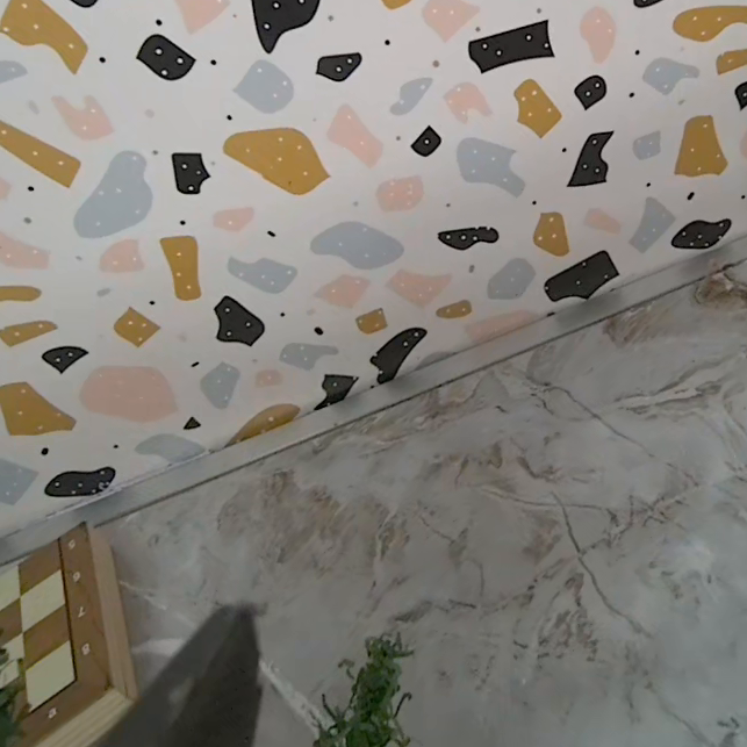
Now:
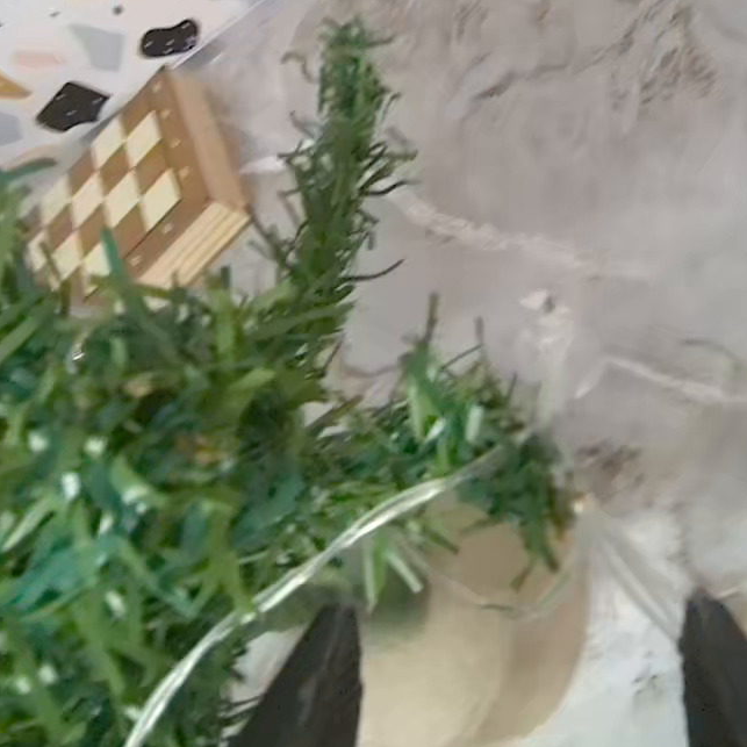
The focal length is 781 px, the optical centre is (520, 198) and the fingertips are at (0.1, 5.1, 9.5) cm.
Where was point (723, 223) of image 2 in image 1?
out of view
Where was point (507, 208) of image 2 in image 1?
[413, 742]
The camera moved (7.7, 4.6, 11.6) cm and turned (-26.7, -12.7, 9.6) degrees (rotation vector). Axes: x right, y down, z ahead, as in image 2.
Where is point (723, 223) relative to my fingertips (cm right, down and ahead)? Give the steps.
In image 1: out of view, so can't triangulate
Estimated depth ~ 30.2 cm
Right of the camera = (x - centre x) * depth / focal length = (723 - 520) * 30.2 / 781 = 7.8 cm
Down from the camera = (y - centre y) * depth / focal length = (223 - 198) * 30.2 / 781 = 1.0 cm
Offset = (right, down, depth) - fingertips = (7.8, 1.0, 30.2) - (0.1, 5.1, 9.5) = (7.7, -4.1, 20.7) cm
If I closed now, would that point be between the fingertips? no
